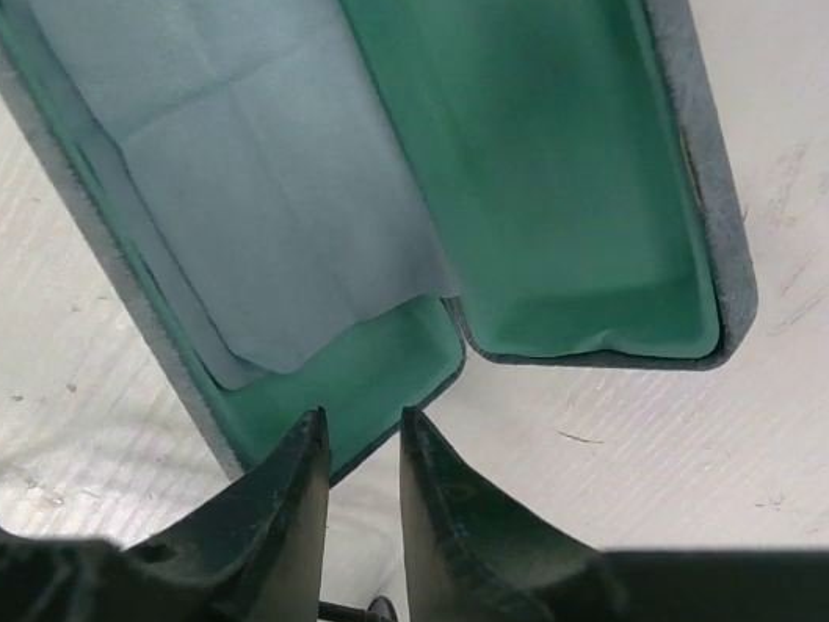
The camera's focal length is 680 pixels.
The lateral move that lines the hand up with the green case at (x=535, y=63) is 4 cm to the right.
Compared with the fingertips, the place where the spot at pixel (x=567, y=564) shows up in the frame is lower.
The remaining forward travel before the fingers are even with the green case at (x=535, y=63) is 4 cm.
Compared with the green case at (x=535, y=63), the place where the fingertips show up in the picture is lower.
